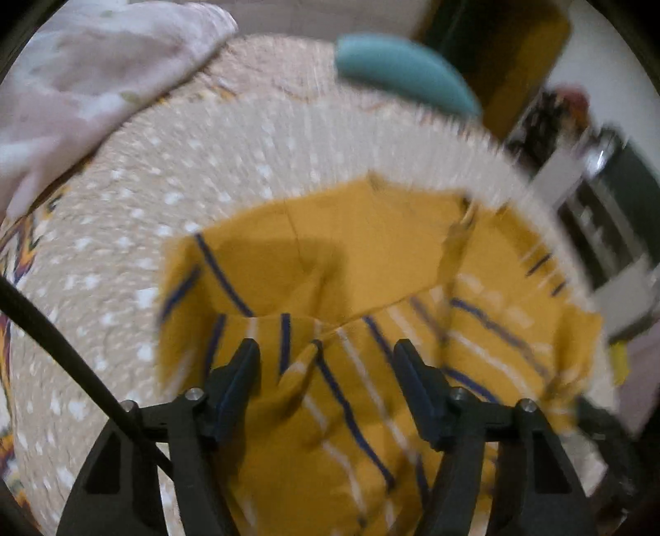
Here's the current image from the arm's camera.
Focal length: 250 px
The surface at <270, 423> lies at roughly 4.2 inches from the camera.
Relative to the camera, the surface at <293, 346> sits at a depth of 5.6 inches.
The surface at <414, 99> lies at roughly 19.5 inches from the camera.
The surface at <326, 163> and the surface at <392, 173> sit about 3.3 inches from each other.
Looking at the surface at <247, 328> and the surface at <143, 163>, the camera sits closer to the surface at <247, 328>.
From where the picture was taken, the surface at <326, 163> is about 10.5 inches away.
The estimated depth of the surface at <392, 173> from the camera is 11.4 inches.
